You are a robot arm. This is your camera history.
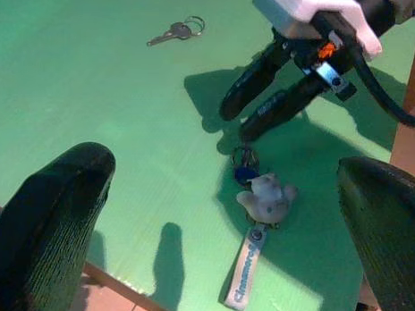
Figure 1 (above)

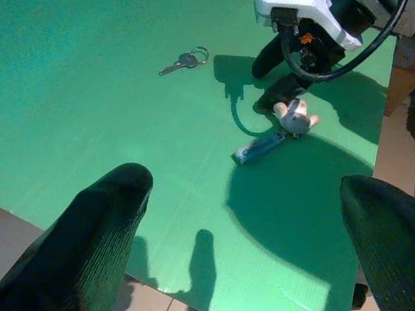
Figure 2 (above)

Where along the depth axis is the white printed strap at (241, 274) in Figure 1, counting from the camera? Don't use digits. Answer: twenty-six centimetres
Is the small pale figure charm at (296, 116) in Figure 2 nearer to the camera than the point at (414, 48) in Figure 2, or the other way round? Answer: the small pale figure charm at (296, 116) in Figure 2
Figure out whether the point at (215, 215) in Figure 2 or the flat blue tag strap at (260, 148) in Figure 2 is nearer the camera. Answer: the point at (215, 215) in Figure 2
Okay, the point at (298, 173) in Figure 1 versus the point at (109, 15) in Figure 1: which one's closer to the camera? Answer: the point at (298, 173) in Figure 1
